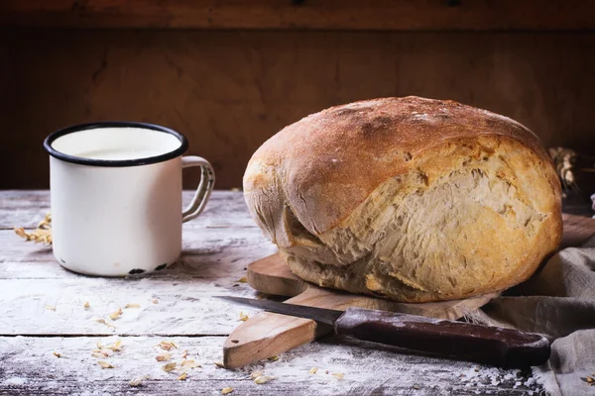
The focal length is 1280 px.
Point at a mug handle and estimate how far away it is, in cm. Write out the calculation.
Position in the image: (201, 186)
Opposite edges: (193, 218), (201, 157)
Apparent span = sqrt((201 - 193)^2 + (218 - 157)^2) = 62 px
True span ≈ 4.0 cm
Depth = focal length * true span / apparent span = 1280 * 4.0 / 62 = 82.6 cm
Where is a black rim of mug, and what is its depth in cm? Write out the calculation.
Position in the image: (114, 161)
Opposite edges: (44, 144), (187, 145)
Apparent span = sqrt((187 - 44)^2 + (145 - 144)^2) = 143 px
True span ≈ 9.0 cm
Depth = focal length * true span / apparent span = 1280 * 9.0 / 143 = 80.6 cm
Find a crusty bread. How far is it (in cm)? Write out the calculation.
Position in the image: (408, 198)
Opposite edges: (244, 189), (559, 210)
Apparent span = sqrt((559 - 244)^2 + (210 - 189)^2) = 316 px
True span ≈ 17.7 cm
Depth = focal length * true span / apparent span = 1280 * 17.7 / 316 = 71.7 cm
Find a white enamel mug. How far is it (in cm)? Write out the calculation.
Position in the image: (121, 197)
Opposite edges: (87, 274), (151, 124)
Apparent span = sqrt((151 - 87)^2 + (274 - 124)^2) = 163 px
True span ≈ 10.0 cm
Depth = focal length * true span / apparent span = 1280 * 10.0 / 163 = 78.5 cm
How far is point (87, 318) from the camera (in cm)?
73.2
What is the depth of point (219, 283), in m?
0.791
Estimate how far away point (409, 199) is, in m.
0.711
